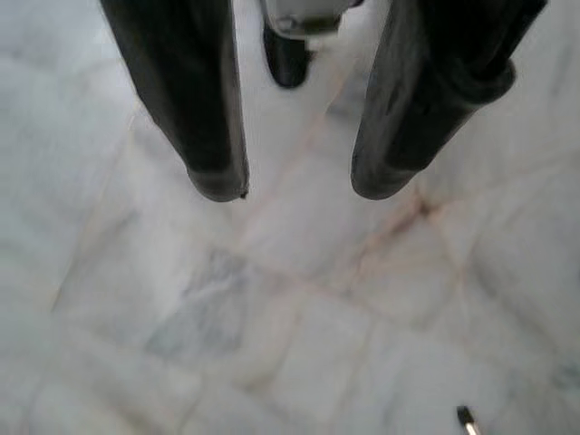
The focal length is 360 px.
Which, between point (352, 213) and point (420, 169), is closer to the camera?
point (420, 169)

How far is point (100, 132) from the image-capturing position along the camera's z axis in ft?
1.931

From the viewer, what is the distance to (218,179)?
0.266ft

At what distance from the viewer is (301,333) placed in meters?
0.675

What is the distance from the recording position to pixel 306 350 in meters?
0.682

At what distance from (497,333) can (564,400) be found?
254 millimetres

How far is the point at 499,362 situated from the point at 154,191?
0.787 metres

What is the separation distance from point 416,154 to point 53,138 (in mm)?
675

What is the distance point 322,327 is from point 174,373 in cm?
29.0

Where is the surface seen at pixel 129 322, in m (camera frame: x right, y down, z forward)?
(-0.290, 0.179, 0.650)

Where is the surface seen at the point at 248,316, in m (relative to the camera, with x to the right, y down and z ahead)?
(-0.075, 0.171, 0.661)

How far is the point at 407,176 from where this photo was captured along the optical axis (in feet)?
0.273

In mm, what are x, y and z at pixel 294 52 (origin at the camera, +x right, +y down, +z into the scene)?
(7, -268, 561)

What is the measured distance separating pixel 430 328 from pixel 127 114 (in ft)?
2.217

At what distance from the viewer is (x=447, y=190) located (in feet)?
2.132

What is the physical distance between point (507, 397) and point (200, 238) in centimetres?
74.7

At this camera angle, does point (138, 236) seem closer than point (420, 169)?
No

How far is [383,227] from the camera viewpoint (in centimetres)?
65.1

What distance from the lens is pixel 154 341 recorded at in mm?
658

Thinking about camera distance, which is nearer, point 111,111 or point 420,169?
point 420,169

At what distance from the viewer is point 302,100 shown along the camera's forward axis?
0.599 meters
